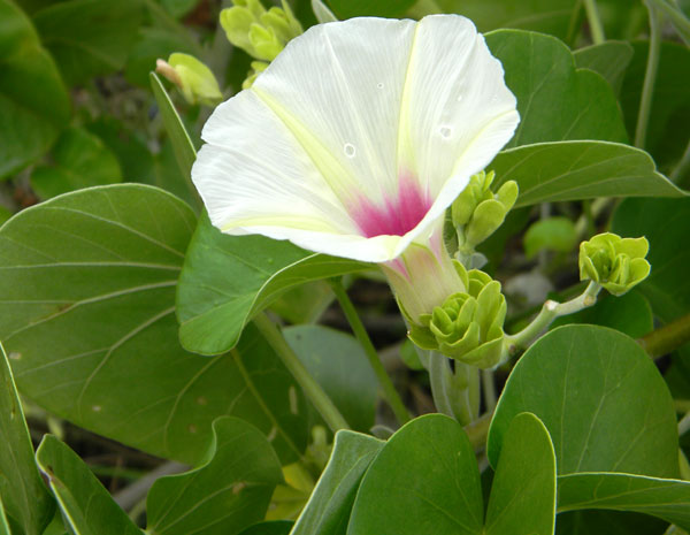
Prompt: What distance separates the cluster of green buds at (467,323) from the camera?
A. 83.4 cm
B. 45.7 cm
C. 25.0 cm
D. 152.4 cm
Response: C

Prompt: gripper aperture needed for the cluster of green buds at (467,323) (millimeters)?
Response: 18 mm.

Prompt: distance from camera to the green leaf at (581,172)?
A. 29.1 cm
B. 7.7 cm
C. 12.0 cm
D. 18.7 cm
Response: A

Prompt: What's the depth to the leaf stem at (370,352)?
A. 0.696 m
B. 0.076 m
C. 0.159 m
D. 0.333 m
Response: D

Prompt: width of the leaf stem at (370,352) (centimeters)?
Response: 0.3 cm.

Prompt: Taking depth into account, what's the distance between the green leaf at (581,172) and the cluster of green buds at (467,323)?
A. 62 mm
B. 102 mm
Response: A

